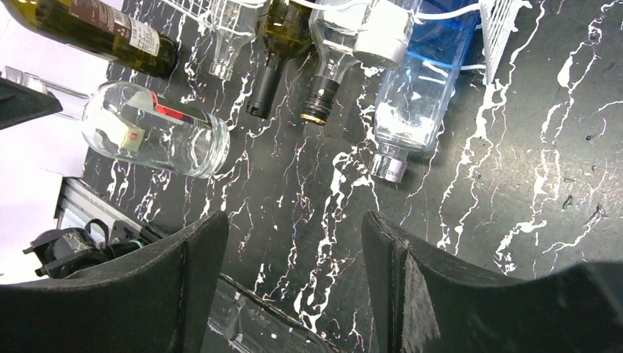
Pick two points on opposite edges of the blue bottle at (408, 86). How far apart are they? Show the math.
Actual size ≈ 5.8 cm
Edges: (383, 78), (448, 101)
Size in the image = √((448 − 383)² + (101 − 78)²) = 69 px
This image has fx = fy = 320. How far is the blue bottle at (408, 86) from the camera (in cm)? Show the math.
Distance = focal length × actual size ÷ size in the image = 320 × 5.8 ÷ 69 = 26.9 cm
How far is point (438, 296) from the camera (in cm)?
6.6
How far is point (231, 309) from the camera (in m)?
0.448
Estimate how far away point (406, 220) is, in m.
0.337
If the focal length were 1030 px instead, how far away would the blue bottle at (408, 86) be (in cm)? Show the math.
Distance = focal length × actual size ÷ size in the image = 1030 × 5.8 ÷ 69 = 86.6 cm
